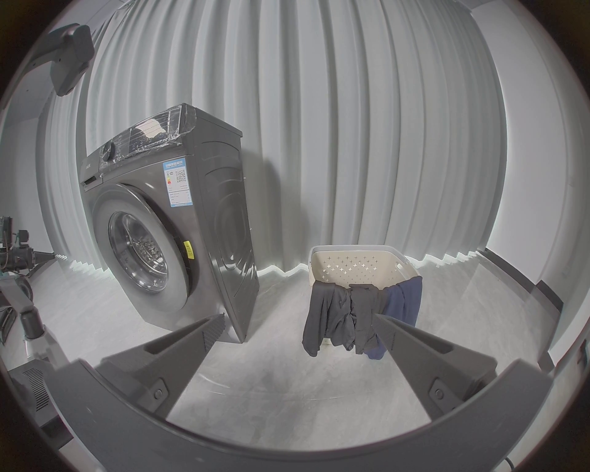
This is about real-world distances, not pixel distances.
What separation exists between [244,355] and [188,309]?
0.946ft

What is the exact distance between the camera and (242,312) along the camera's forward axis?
616 mm

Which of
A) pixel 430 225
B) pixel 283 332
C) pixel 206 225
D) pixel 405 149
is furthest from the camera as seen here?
pixel 430 225

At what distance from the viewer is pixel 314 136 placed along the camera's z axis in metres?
0.743

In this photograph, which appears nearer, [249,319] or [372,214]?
[249,319]

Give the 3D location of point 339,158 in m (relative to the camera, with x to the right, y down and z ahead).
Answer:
(0.239, -0.425, 0.810)

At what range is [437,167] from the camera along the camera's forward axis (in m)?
0.773

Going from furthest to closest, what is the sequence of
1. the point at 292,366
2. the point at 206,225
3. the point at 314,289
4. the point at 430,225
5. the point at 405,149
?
1. the point at 430,225
2. the point at 405,149
3. the point at 292,366
4. the point at 314,289
5. the point at 206,225

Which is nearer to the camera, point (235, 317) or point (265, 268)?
point (235, 317)

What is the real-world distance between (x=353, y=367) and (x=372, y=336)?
18.0 centimetres

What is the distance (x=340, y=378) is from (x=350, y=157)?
3.278 ft

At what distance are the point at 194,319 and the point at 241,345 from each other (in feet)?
0.754

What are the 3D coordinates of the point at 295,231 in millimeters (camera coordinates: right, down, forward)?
(1, -25, 960)

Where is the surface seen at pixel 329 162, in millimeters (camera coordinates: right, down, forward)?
(174, -372, 766)

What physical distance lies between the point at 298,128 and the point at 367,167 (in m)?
0.438

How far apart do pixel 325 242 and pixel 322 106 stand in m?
0.742

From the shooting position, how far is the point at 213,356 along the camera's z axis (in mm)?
524

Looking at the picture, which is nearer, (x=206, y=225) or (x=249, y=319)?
(x=206, y=225)

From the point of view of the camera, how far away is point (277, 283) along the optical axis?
3.157 feet

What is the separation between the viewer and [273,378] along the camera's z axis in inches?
18.19

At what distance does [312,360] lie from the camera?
52.9cm

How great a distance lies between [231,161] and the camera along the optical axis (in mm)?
531

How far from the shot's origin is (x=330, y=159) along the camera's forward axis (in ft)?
2.500
